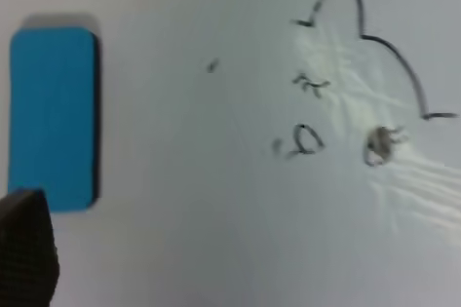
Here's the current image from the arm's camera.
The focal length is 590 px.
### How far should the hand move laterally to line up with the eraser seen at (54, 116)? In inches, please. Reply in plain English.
I need to move sideways to line up with the eraser seen at (54, 116), and the move is 5.1 in to the left.

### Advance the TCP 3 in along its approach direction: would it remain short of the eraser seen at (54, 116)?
yep

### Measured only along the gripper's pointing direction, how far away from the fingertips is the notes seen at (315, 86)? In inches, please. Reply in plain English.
The along-axis distance from the fingertips to the notes seen at (315, 86) works out to 8.7 in.

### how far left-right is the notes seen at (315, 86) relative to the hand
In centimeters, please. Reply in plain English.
The side-to-side move that centers the gripper on the notes seen at (315, 86) is 1.9 cm to the right.

